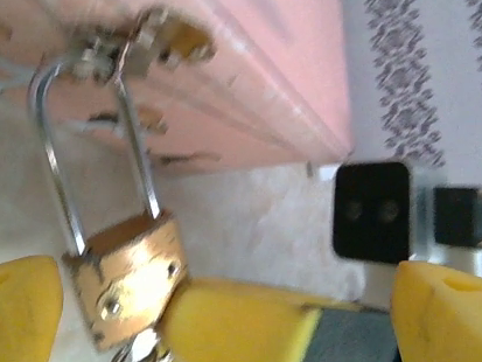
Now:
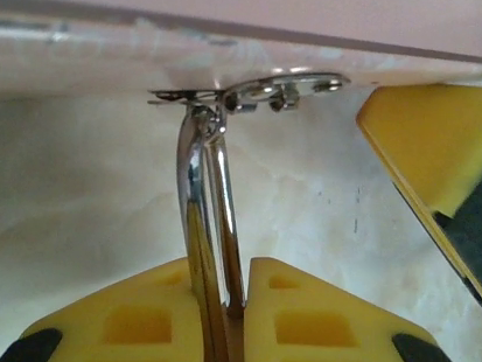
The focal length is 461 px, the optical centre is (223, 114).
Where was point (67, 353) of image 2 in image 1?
on the gripper
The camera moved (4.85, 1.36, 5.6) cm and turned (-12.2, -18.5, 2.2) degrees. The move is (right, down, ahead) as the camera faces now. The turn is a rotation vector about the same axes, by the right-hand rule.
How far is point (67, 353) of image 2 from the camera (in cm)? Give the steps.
Same point in image 1: it moves with the camera, so can't triangulate
Estimated depth ≈ 5.9 cm
